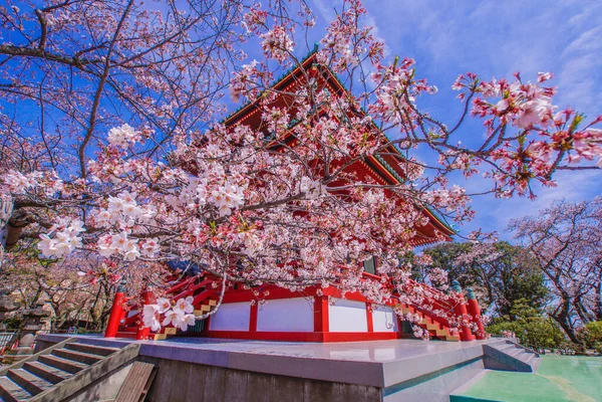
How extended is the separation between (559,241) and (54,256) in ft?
75.5

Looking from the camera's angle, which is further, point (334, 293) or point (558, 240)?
point (558, 240)

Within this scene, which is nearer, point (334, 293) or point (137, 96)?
point (137, 96)

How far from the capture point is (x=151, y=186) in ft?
12.5

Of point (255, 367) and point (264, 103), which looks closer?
point (255, 367)

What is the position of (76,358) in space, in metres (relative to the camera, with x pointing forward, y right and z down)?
(5.94, -4.91, 3.44)

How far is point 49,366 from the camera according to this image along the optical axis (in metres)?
6.21

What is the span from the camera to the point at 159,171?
361cm

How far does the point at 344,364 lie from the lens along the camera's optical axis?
2.87m

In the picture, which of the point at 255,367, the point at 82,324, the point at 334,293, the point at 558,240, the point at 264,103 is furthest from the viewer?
the point at 82,324

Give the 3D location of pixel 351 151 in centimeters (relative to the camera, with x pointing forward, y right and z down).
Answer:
(429, 80, -78)

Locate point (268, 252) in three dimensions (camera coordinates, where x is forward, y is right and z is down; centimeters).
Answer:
(561, -67, 107)

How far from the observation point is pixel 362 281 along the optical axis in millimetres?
7395

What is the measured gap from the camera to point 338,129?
369 centimetres

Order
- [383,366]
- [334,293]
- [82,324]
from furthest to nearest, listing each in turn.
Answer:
1. [82,324]
2. [334,293]
3. [383,366]

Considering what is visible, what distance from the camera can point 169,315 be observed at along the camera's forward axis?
7.63 ft

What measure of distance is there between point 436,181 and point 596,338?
13438mm

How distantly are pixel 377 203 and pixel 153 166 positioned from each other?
412 cm

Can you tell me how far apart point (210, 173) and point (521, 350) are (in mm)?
10471

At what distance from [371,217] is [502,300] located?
25161mm

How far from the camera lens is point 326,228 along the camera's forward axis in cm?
574

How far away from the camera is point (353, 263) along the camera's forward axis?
6723mm

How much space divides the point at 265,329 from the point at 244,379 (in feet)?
11.7
